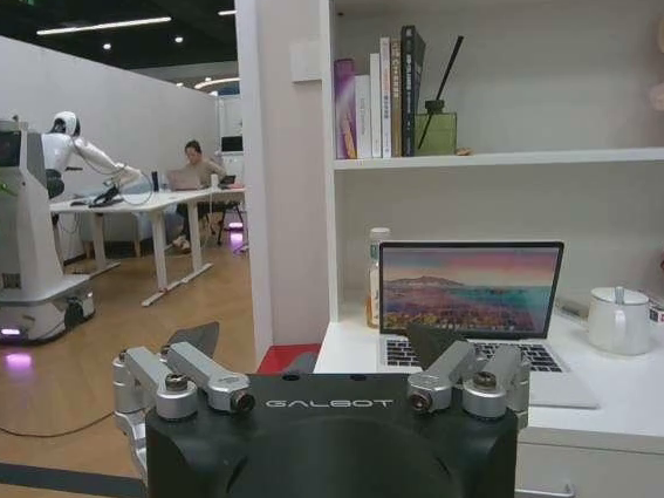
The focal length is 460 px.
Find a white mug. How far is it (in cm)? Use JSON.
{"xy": [618, 314], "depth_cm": 77.5}
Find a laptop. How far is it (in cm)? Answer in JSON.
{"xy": [180, 179], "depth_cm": 483.8}
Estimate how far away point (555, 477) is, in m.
0.616
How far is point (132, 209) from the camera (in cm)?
335.2
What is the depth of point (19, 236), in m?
2.664
